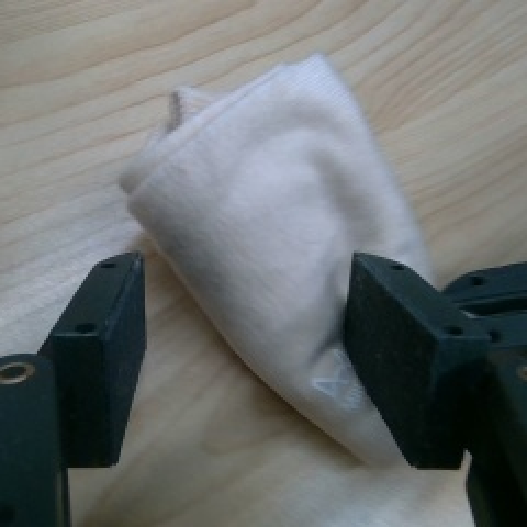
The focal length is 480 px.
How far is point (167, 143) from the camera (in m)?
0.086
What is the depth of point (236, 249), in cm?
9.9
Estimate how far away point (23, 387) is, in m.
0.061
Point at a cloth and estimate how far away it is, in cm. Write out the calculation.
Location: (275, 207)
Endpoints: (214, 326), (406, 202)
Apparent size = √((406 − 214)² + (326 − 202)²) = 229 px
True size ≈ 5.0 cm
Depth = focal length × true size / apparent size = 480 × 5.0 / 229 = 10.5 cm
